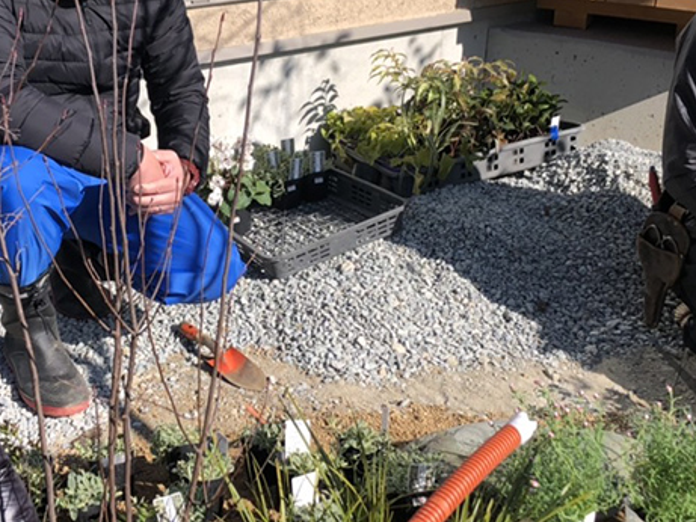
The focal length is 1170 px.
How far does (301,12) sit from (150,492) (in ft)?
8.42

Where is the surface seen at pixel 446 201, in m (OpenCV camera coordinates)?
(0.39, -0.24, 4.65)

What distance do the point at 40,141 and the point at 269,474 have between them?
1167 mm

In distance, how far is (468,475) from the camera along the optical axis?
5.81 feet

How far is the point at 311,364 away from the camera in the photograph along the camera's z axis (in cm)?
365

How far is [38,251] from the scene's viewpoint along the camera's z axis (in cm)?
313

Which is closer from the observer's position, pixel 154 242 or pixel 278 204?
pixel 154 242

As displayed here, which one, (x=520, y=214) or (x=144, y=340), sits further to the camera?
(x=520, y=214)

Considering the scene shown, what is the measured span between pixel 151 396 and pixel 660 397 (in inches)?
60.4

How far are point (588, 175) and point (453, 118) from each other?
23.8 inches

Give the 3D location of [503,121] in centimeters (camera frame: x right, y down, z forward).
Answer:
(65, -59, 493)

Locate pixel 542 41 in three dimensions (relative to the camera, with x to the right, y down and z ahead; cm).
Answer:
(88, -100, 536)

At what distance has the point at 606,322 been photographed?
402cm

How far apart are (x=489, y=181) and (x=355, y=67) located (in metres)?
0.79

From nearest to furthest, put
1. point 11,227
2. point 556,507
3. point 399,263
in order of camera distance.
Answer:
point 556,507 → point 11,227 → point 399,263

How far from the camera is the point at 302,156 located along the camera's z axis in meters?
4.70

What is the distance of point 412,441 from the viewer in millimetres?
3138

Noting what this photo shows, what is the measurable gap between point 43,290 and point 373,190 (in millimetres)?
1601

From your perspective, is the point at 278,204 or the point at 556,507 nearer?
the point at 556,507

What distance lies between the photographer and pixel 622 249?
446cm

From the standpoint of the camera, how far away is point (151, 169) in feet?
10.7

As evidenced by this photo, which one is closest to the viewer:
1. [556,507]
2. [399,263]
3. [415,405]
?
[556,507]

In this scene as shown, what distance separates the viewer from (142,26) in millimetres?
3482
